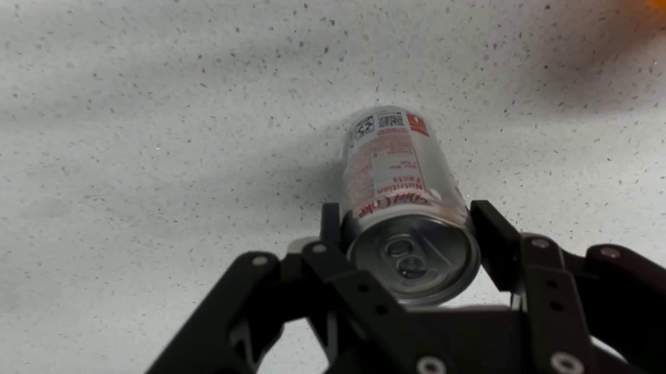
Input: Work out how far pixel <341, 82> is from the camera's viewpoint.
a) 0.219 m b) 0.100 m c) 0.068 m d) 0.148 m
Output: a
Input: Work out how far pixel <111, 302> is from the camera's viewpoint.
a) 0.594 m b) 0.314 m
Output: b
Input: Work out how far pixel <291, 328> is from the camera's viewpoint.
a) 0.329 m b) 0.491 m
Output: a
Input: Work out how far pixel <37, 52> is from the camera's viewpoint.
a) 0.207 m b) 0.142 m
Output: a
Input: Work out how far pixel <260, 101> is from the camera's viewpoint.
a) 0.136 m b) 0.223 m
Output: b
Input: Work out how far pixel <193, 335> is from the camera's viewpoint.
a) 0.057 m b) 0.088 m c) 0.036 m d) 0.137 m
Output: b
